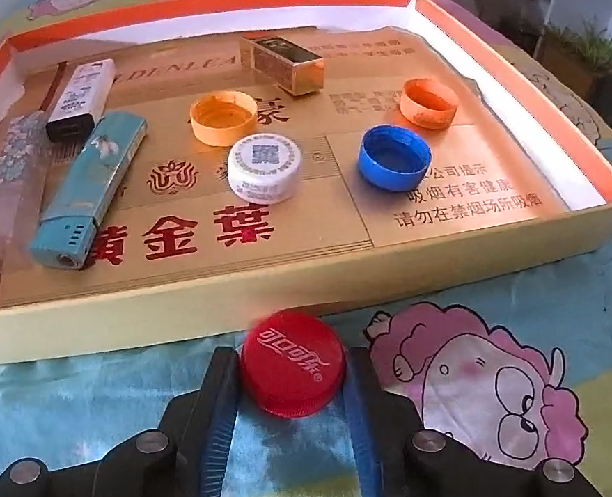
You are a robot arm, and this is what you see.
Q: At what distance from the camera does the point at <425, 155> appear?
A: The point at <425, 155> is at a depth of 178 millimetres.
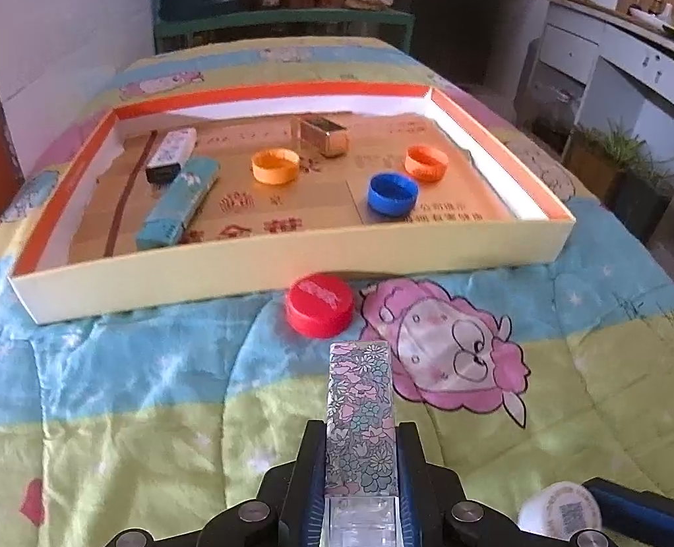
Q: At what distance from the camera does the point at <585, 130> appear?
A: The point at <585, 130> is at a depth of 1268 millimetres.
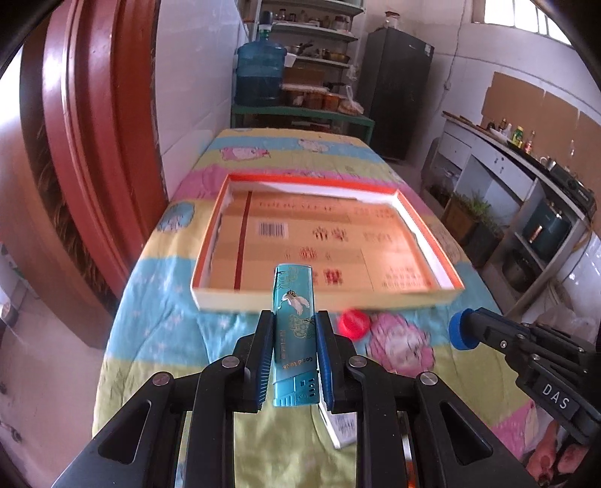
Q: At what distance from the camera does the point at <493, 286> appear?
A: The point at <493, 286> is at a depth of 967 millimetres.
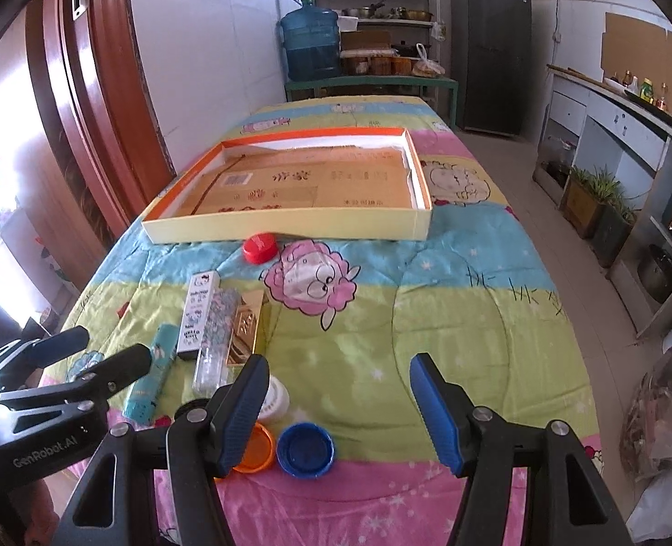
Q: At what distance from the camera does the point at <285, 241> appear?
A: The point at <285, 241> is at a depth of 253 millimetres.
